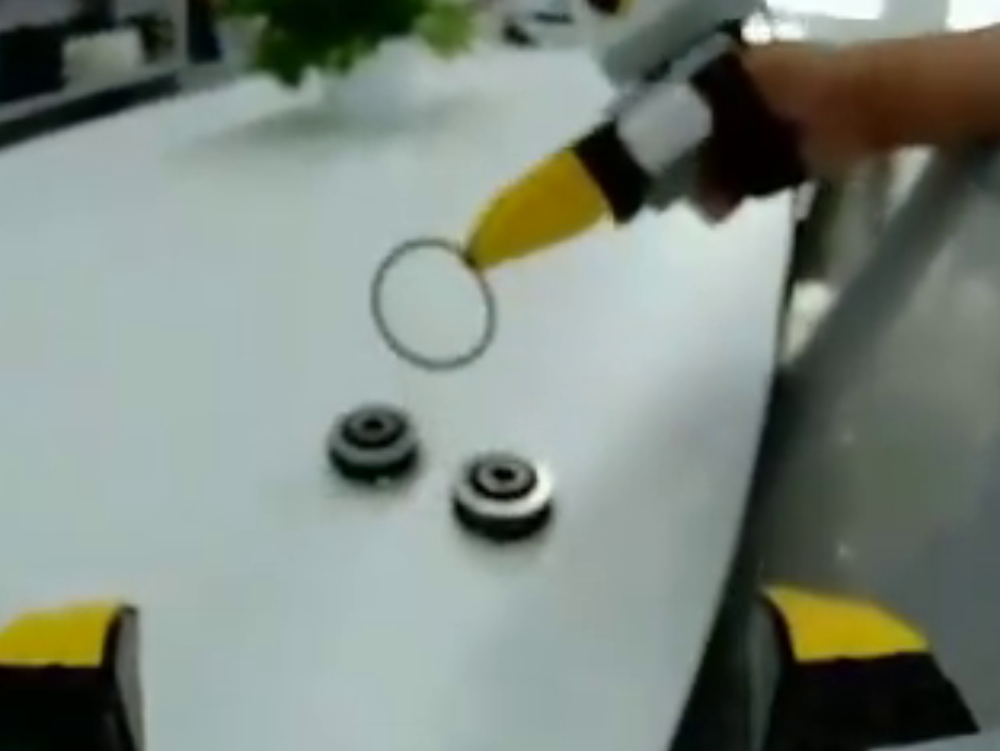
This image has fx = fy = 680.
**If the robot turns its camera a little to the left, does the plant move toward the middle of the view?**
yes

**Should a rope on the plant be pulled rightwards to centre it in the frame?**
yes

